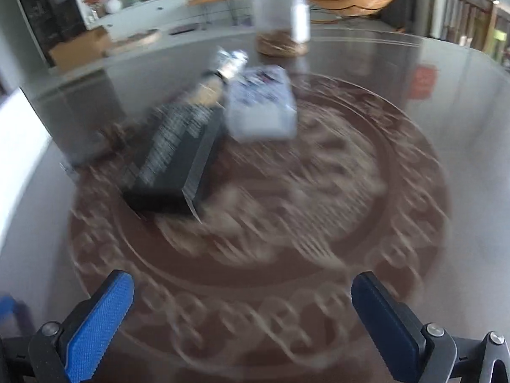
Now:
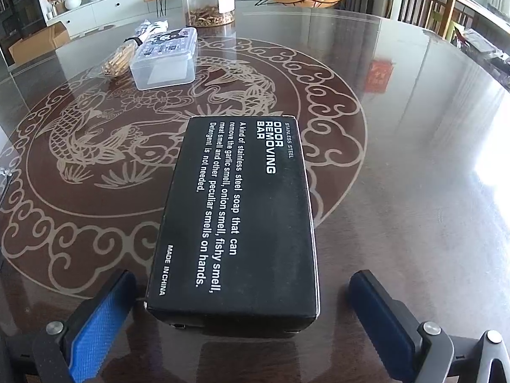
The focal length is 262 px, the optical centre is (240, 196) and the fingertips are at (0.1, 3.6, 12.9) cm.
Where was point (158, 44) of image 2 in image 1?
[251, 89]
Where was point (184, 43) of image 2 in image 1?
[282, 93]
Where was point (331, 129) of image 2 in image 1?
[427, 203]
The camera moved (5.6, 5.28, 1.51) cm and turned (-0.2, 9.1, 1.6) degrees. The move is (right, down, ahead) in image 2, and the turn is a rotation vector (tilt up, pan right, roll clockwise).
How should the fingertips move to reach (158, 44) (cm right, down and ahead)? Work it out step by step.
Match in image 1: (251, 89)
Lens distortion: too large to triangulate
Estimated depth ~ 23.2 cm
Right of the camera ~ -8.6 cm
Down from the camera ~ -16.1 cm
Offset = (right, down, depth) - fingertips = (-8.6, -16.1, 23.2) - (0.1, 3.6, 12.9) = (-8.7, -19.7, 10.3) cm
Between the fingers? no
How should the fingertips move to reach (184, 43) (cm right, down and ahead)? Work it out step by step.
Match in image 1: (282, 93)
Lens distortion: too large to triangulate
Estimated depth ~ 22.8 cm
Right of the camera ~ -5.6 cm
Down from the camera ~ -15.5 cm
Offset = (right, down, depth) - fingertips = (-5.6, -15.5, 22.8) - (0.1, 3.6, 12.9) = (-5.7, -19.1, 9.9) cm
Between the fingers? no
